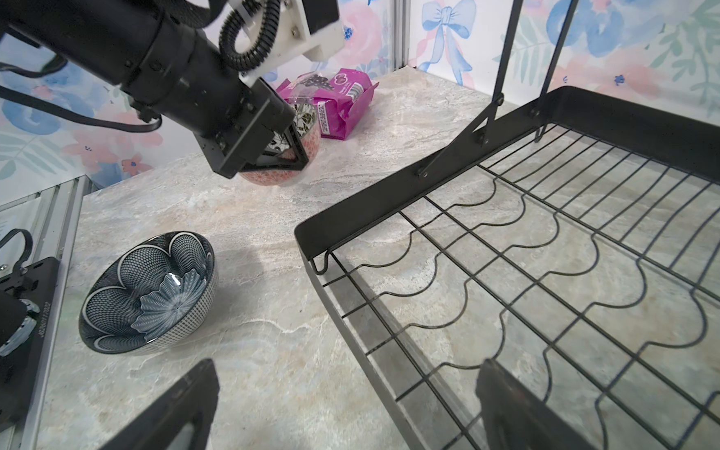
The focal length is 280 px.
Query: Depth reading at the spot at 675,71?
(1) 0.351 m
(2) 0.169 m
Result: (1)
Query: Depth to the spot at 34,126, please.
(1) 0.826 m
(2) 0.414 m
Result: (2)
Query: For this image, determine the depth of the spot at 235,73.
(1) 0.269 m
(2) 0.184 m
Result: (2)
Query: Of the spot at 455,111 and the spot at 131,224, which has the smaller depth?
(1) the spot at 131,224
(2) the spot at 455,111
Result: (1)
